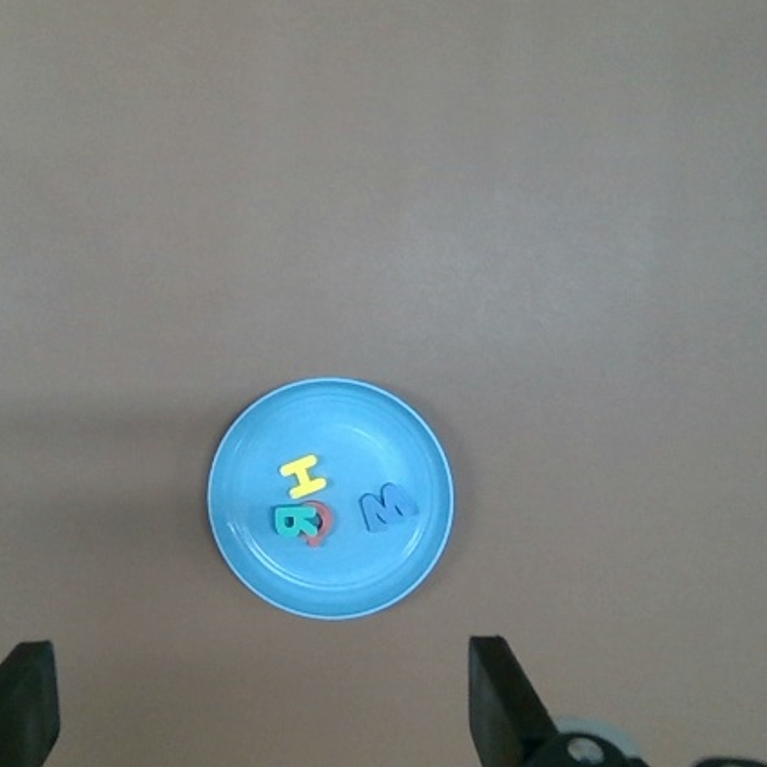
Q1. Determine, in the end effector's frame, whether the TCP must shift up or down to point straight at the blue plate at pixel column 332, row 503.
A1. Down.

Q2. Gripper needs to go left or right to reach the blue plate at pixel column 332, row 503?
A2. Right.

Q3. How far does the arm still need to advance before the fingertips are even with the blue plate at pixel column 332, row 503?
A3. Approx. 41.0cm.

